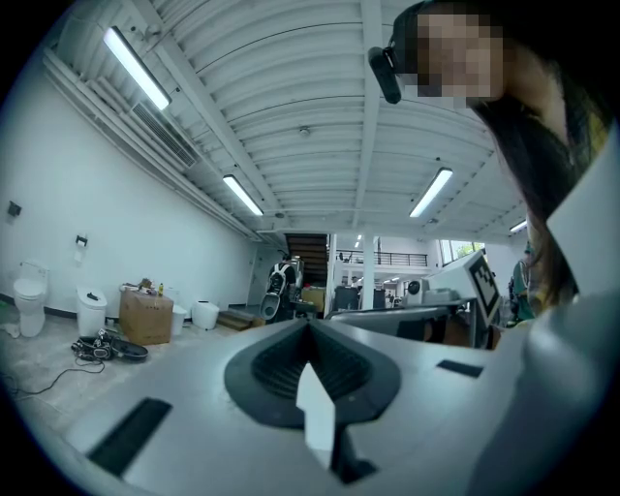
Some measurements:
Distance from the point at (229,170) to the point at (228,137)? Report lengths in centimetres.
79 centimetres.
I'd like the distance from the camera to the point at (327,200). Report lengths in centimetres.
273 centimetres.
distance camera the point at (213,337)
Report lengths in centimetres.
205 centimetres.
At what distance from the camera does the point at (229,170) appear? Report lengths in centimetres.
210 centimetres.
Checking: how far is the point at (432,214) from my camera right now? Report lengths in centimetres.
255 centimetres.
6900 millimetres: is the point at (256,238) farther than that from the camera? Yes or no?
No.
